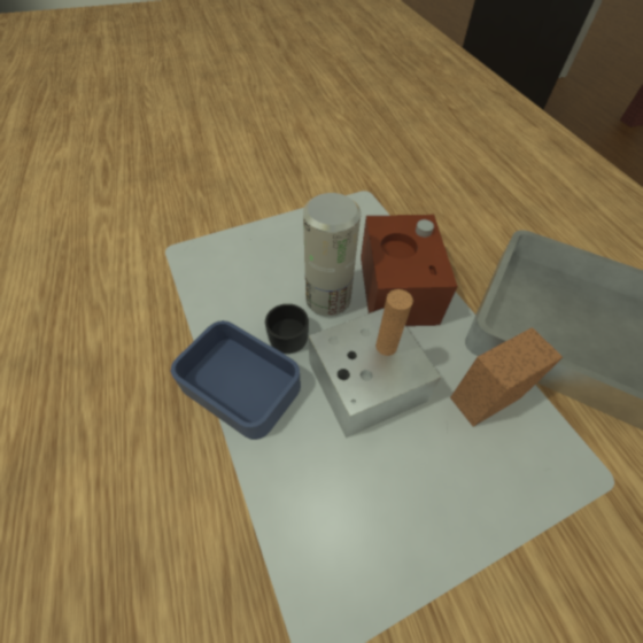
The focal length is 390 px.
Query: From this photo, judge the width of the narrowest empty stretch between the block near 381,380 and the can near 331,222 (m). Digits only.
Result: 0.04
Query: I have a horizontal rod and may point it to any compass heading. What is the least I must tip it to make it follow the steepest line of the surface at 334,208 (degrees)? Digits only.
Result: 0
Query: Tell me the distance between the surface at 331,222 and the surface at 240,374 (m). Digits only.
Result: 0.18
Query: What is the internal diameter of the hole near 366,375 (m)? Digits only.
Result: 0.01
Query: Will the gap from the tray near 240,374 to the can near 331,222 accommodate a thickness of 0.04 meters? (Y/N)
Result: Y.
